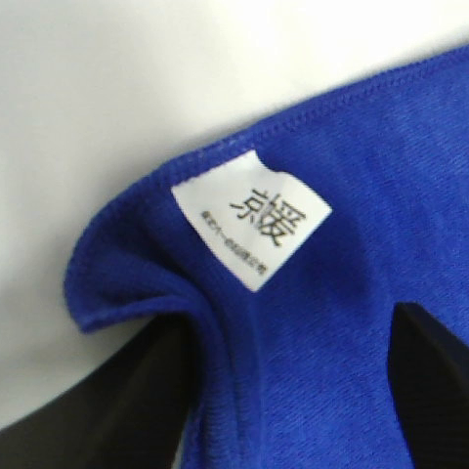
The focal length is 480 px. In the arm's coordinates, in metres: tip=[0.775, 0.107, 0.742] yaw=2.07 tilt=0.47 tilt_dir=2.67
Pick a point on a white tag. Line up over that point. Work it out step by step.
White tag: pixel (252, 220)
Where the gripper would land: (276, 330)
Gap right in the image ≈ -0.007 m
Gap up in the image ≈ 0.030 m
Image right, in the arm's axes = (cos(yaw), sin(yaw)) = (cos(2.07), sin(2.07)) = (-0.479, 0.878)
Image up, in the arm's axes = (-sin(yaw), cos(yaw)) = (-0.878, -0.479)
Move = gap right × image right + gap up × image up = -0.007 × (-0.479, 0.878) + 0.030 × (-0.878, -0.479) = (-0.023, -0.021) m
Target = tip + move = (0.775, 0.107) + (-0.023, -0.021) = (0.752, 0.086) m
Distance to move = √((-0.023)² + (-0.021)²) = 0.031 m
Lined up before moving (within 0.02 m)? 0.031 ≥ 0.02, so no
